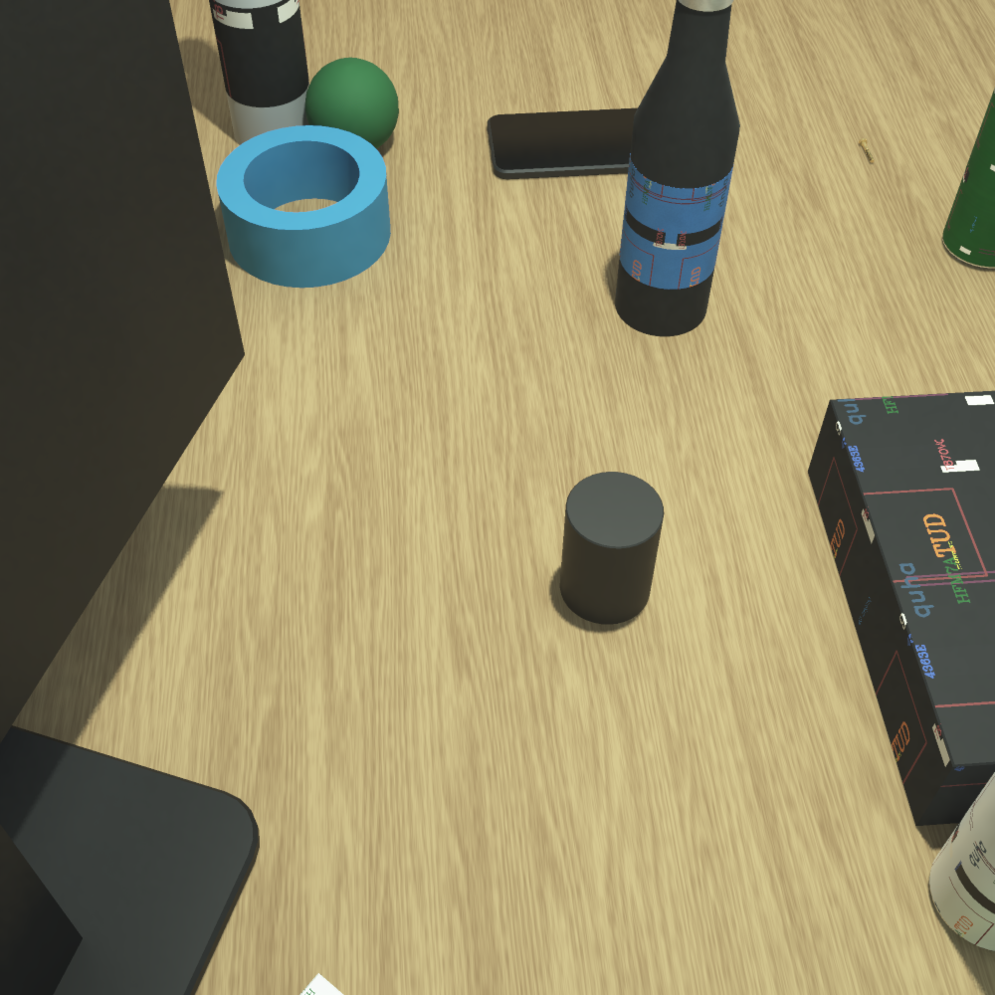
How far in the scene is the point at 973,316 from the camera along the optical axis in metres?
0.81

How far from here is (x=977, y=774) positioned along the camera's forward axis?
547 millimetres

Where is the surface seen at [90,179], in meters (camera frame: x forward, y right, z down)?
(0.454, -0.148, -0.116)

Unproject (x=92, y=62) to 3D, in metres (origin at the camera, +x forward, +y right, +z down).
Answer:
(0.438, -0.142, -0.153)

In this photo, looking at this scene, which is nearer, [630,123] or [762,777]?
[762,777]

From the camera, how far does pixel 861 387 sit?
0.77 metres

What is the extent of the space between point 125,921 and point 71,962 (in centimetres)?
2.7

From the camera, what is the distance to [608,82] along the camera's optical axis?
0.97 meters

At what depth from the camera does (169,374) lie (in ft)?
1.81

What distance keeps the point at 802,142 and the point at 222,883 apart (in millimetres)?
667

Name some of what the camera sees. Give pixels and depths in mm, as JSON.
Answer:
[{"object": "phone", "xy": [560, 143], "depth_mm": 908}, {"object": "cylinder", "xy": [610, 546], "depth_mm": 604}]

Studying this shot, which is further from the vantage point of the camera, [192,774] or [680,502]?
[680,502]

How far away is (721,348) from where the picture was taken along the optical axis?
78.7 centimetres

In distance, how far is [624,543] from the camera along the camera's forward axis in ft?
1.99

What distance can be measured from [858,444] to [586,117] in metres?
0.39

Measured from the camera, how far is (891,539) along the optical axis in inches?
24.24

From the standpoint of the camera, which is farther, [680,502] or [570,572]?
[680,502]

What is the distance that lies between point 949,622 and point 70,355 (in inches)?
16.01
